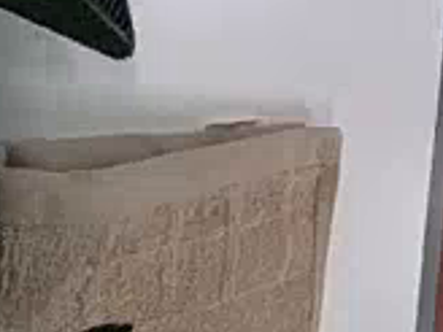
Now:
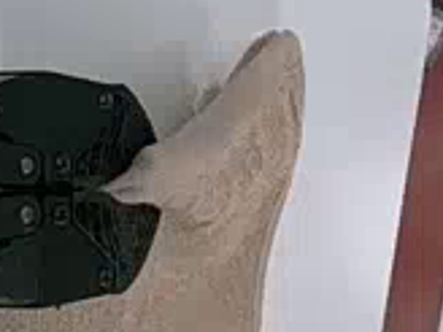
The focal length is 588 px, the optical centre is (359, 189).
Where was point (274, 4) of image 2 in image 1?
out of view
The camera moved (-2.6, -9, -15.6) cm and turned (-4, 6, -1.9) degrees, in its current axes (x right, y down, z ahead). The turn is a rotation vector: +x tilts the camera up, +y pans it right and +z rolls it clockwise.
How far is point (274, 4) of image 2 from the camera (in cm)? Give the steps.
Match in image 1: out of view, so can't triangulate
Estimated depth ~ 32.1 cm
